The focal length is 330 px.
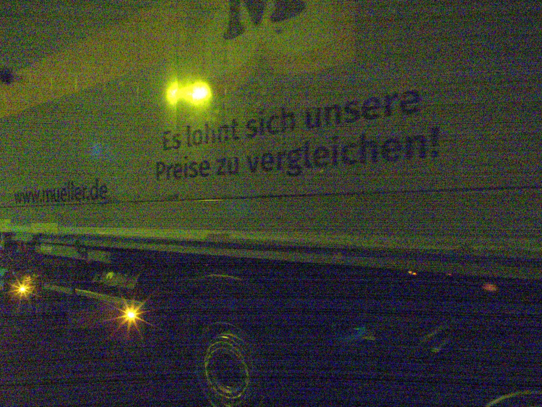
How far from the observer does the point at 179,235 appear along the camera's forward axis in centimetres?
210

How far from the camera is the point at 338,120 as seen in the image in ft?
5.22

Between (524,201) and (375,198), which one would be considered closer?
(524,201)

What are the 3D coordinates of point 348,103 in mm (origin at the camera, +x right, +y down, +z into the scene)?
(358, -451, 1584)

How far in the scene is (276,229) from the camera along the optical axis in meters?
1.73

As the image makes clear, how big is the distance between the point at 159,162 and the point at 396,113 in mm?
1477

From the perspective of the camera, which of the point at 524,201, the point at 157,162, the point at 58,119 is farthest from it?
the point at 58,119

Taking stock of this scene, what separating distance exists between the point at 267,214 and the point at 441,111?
3.23 feet

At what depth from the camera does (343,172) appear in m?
1.63

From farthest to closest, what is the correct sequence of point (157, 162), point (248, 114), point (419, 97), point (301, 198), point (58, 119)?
1. point (58, 119)
2. point (157, 162)
3. point (248, 114)
4. point (301, 198)
5. point (419, 97)

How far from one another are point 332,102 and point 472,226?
0.79 metres

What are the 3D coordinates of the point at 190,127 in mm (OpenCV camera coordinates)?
(-506, -456, 2065)

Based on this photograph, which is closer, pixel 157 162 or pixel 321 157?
pixel 321 157

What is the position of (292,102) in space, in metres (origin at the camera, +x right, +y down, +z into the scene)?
(0.10, -0.49, 1.69)

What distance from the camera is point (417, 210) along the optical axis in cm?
140

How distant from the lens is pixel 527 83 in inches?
48.6

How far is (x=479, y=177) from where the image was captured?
51.4 inches

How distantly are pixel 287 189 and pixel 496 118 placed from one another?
909 millimetres

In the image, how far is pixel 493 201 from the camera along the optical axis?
1274mm

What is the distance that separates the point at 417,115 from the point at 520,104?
42 cm

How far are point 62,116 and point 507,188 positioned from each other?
327 centimetres

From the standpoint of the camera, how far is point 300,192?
163 centimetres

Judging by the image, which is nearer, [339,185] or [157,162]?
[339,185]
